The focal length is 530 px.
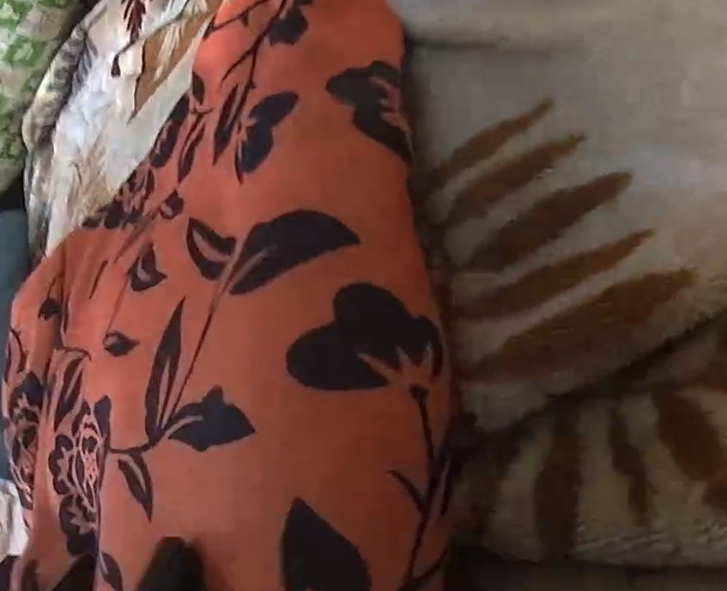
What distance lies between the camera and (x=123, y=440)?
0.425 feet

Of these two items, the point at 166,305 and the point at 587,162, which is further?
the point at 166,305

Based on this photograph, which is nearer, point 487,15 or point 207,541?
point 207,541

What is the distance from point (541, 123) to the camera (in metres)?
0.128

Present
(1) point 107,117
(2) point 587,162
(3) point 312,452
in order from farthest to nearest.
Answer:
(1) point 107,117
(2) point 587,162
(3) point 312,452

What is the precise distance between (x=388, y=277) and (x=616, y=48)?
0.291 ft

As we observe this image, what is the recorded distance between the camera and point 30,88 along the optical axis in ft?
1.603

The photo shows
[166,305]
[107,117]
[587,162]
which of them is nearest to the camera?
[587,162]

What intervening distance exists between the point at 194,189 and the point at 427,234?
0.068 metres

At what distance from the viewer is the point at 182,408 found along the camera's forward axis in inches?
4.42

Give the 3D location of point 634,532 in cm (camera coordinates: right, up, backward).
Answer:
(5.2, -4.0, -8.1)

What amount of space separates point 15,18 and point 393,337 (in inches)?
21.08

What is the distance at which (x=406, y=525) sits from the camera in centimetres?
9.0

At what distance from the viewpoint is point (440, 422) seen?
4.01 inches

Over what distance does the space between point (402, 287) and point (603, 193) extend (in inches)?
2.02

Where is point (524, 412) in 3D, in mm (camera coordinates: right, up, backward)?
(34, -24, -107)

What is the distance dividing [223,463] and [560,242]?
87 mm

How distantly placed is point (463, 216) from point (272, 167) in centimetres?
5.0

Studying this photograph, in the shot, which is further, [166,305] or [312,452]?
[166,305]

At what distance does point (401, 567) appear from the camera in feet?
0.287

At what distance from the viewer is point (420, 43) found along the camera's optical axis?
0.165 m

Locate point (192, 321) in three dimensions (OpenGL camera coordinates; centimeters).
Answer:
(-4.1, -0.6, -12.2)

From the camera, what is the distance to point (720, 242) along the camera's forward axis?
0.086 metres
